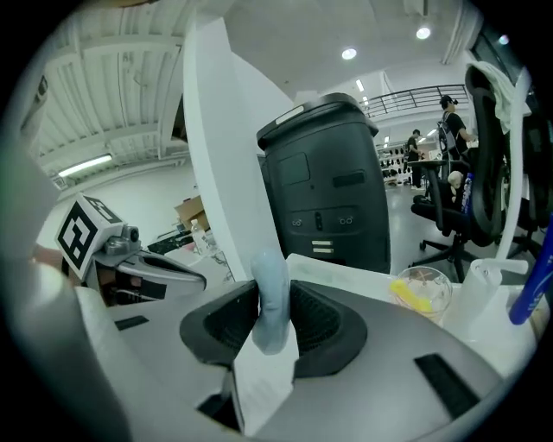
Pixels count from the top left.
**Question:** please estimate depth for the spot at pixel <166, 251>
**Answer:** 45 inches

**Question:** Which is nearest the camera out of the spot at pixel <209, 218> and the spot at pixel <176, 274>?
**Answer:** the spot at pixel <176, 274>

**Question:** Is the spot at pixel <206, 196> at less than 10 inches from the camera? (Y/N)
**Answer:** N

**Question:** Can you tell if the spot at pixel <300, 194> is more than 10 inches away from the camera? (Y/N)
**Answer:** Y

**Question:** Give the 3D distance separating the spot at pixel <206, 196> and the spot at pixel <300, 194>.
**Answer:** 17 inches

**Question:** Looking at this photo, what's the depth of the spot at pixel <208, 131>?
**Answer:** 17 inches

